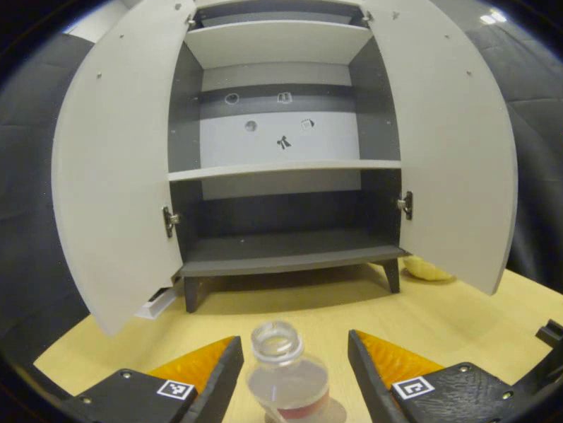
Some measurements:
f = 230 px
Where along the depth axis is the point at column 200, row 381, counting from the camera? Report lengths in inches. Number only.
Answer:
2.9
Find the distance between the point at column 148, row 283 and the camera. Report lengths in inches. Number only.
Answer:
11.4
The point at column 412, row 277 is how far from the camera? Report lengths in inches. Number only.
Answer:
20.1
How much distance separates the camera from the point at column 366, row 223? Report lengths in inches. Number only.
Answer:
24.1
The point at column 148, row 283 from the point at column 436, row 247, distance? Report lengths in inches. Number only.
Answer:
18.5
Please report the distance between the lens and the point at column 268, row 200. Report lengths in inches. Number only.
Answer:
25.6
